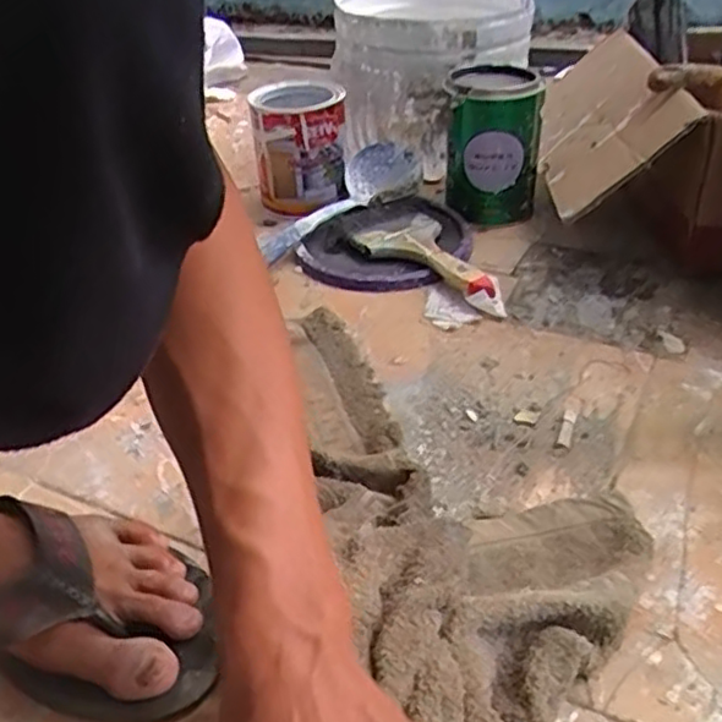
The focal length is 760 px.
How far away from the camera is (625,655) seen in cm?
42.4

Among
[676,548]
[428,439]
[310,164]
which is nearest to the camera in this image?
[676,548]

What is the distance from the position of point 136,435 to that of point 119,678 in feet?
0.728

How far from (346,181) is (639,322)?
0.361 metres

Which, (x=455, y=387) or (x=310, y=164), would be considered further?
(x=310, y=164)

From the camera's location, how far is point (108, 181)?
0.693 ft

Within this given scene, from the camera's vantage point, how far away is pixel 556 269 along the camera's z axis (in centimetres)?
74.3

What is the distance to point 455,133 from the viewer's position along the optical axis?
822 millimetres

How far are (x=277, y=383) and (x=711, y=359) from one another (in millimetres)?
437

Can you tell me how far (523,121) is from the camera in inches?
30.53

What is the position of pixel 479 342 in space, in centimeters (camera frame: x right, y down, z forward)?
(10.2, -1.6, 66.2)

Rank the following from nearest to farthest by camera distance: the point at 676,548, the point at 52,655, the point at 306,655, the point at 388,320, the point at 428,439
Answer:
the point at 306,655
the point at 52,655
the point at 676,548
the point at 428,439
the point at 388,320

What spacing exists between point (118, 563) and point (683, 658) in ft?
1.056

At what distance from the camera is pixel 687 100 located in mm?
677

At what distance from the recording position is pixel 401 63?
0.818 meters

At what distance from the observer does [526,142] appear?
78.6 cm

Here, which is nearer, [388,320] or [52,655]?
[52,655]

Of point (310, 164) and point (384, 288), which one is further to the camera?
point (310, 164)

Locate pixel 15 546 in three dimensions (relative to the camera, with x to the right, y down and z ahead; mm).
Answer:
(-197, 105, 434)

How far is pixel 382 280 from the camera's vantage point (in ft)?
2.420

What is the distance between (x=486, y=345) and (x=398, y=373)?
0.088m

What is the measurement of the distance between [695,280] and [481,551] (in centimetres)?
39.9

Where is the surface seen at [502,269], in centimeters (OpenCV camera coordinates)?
(14.1, -9.1, 76.2)
